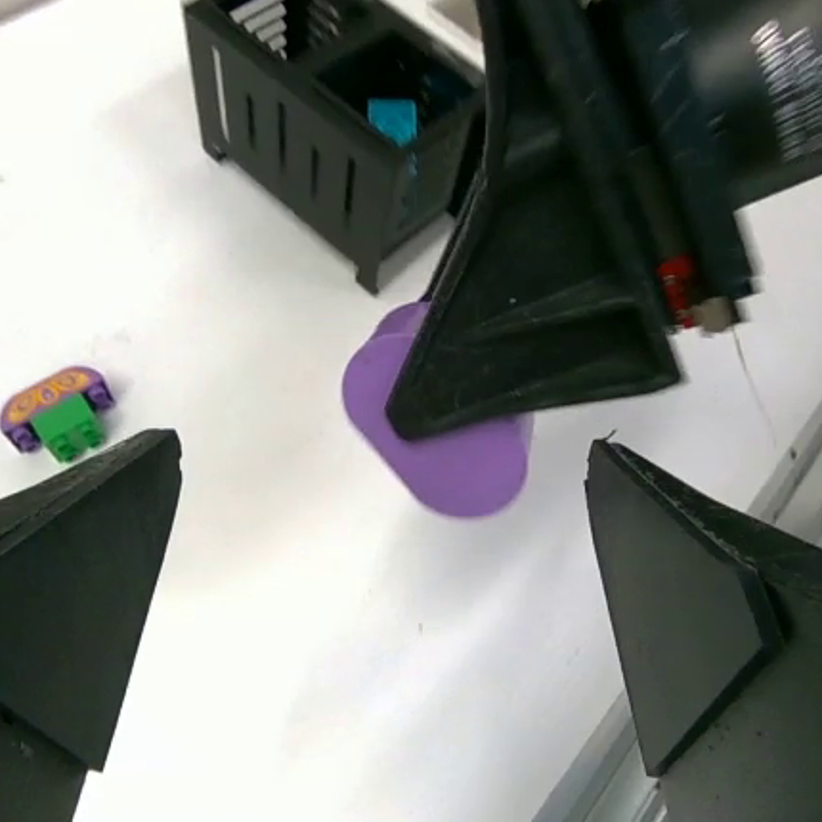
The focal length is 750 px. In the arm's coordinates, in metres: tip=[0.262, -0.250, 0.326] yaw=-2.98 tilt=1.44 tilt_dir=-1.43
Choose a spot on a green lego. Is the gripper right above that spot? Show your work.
Green lego: at (67, 429)
Spot straight below the gripper: (325, 697)
Error right in the picture ≈ -0.158 m
Error up in the picture ≈ 0.134 m
Picture right, in the arm's axes = (cos(yaw), sin(yaw)) = (cos(-2.98), sin(-2.98)) = (-0.987, -0.161)
Picture up, in the arm's axes = (-sin(yaw), cos(yaw)) = (0.161, -0.987)
Move = error right * picture right + error up * picture up = -0.158 * (-0.987, -0.161) + 0.134 * (0.161, -0.987) = (0.178, -0.107) m
Goal = tip + move = (0.262, -0.250) + (0.178, -0.107) = (0.440, -0.357) m
Length of the move = sqrt(0.178^2 + (-0.107)^2) = 0.208 m
Lined up (within 0.02 m)? 0.208 >= 0.02, so no
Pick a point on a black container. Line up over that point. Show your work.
Black container: at (276, 115)
Spot straight below the gripper: (325, 697)
Error right in the picture ≈ -0.056 m
Error up in the picture ≈ 0.325 m
Picture right, in the arm's axes = (cos(yaw), sin(yaw)) = (cos(-2.98), sin(-2.98)) = (-0.987, -0.161)
Picture up, in the arm's axes = (-sin(yaw), cos(yaw)) = (0.161, -0.987)
Move = error right * picture right + error up * picture up = -0.056 * (-0.987, -0.161) + 0.325 * (0.161, -0.987) = (0.108, -0.312) m
Goal = tip + move = (0.262, -0.250) + (0.108, -0.312) = (0.370, -0.562) m
Length of the move = sqrt(0.108^2 + (-0.312)^2) = 0.330 m
Lined up to begin with (within 0.02 m)? 0.330 >= 0.02, so no
